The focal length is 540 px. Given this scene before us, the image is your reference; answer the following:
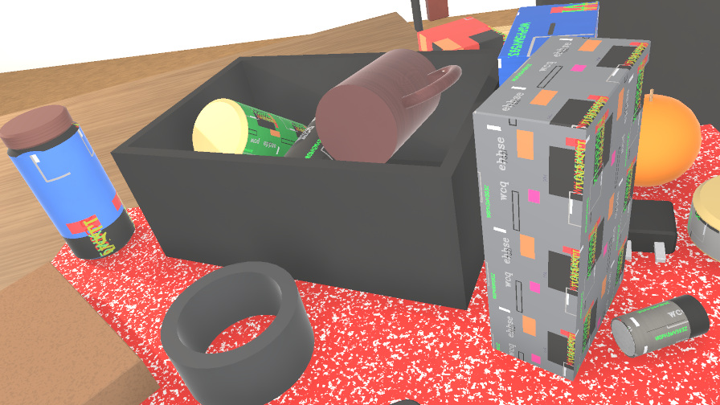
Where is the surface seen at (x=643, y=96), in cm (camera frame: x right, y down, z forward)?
(16.2, -6.1, 30.9)

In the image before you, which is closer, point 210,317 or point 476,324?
point 476,324

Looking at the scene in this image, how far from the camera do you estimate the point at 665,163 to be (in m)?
0.432

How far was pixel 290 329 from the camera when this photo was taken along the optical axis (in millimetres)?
363

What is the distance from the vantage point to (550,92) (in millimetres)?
267

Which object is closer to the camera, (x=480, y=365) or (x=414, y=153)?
(x=480, y=365)

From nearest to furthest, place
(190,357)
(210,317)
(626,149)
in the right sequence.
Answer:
(626,149) < (190,357) < (210,317)

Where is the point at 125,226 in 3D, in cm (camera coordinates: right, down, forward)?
(-23.9, 2.4, 55.3)

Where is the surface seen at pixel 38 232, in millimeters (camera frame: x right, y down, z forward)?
(-367, 34, 617)

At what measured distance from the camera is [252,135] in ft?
1.583

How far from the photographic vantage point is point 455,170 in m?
0.340

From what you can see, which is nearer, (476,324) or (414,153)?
(476,324)

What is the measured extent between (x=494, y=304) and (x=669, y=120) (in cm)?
22.3

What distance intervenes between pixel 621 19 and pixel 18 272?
90.0cm

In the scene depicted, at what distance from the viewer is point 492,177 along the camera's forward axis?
28.3 centimetres

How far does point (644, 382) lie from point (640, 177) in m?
0.185

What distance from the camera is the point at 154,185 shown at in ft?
1.526

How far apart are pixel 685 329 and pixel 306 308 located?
26.4 centimetres

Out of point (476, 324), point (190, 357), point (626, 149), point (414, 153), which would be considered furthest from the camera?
point (414, 153)

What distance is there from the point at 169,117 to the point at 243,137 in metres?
0.084

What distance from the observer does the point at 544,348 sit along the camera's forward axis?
13.25 inches

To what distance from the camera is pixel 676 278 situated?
0.388 meters

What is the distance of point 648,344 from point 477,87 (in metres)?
0.264
